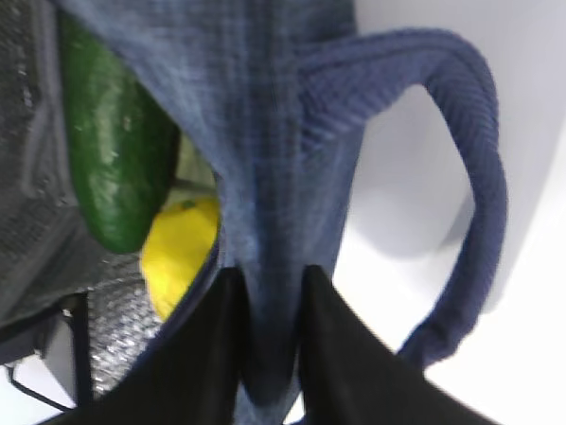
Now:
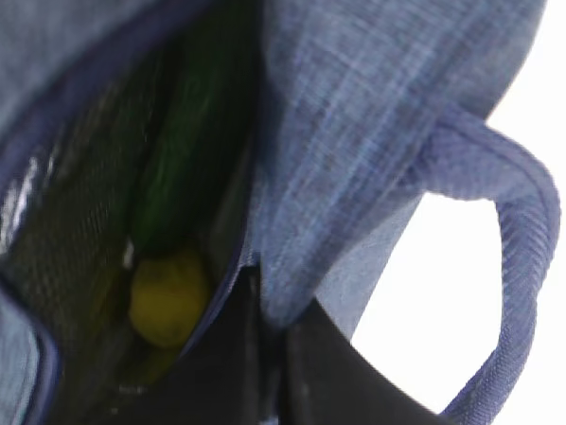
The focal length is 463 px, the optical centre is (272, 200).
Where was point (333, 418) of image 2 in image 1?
on the gripper
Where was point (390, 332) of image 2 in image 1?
out of view
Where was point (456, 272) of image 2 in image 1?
out of view
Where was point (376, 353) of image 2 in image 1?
out of view
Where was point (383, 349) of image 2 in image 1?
out of view
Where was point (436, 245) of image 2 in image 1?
out of view
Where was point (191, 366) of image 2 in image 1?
on the gripper
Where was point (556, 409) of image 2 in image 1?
out of view
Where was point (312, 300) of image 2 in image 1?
on the gripper
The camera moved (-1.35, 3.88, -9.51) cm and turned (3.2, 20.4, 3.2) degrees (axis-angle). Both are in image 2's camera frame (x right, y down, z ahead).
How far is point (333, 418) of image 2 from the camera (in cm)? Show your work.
In image 1: it moves with the camera, so can't triangulate
Depth ~ 6.0 cm
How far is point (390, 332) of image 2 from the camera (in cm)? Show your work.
In image 1: out of view, so can't triangulate
Depth ~ 29.1 cm
